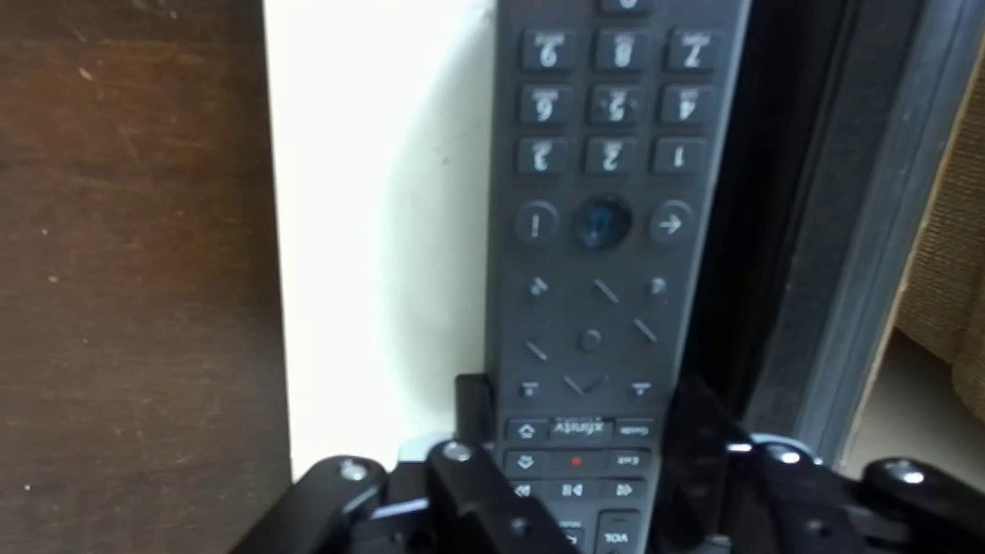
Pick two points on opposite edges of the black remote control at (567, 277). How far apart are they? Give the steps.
Actual span: about 4.4 cm
Opposite edges: (488, 274), (693, 284)
Apparent span = sqrt((693 - 488)^2 + (284 - 274)^2) = 205 px
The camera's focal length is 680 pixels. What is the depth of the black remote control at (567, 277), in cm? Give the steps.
Depth = focal length * actual span / apparent span = 680 * 4.4 / 205 = 14.6 cm
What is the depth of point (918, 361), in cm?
50.3
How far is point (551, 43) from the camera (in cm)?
12.4
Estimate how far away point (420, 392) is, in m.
0.173
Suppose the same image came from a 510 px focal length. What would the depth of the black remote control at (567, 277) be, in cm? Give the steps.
Depth = focal length * actual span / apparent span = 510 * 4.4 / 205 = 10.9 cm
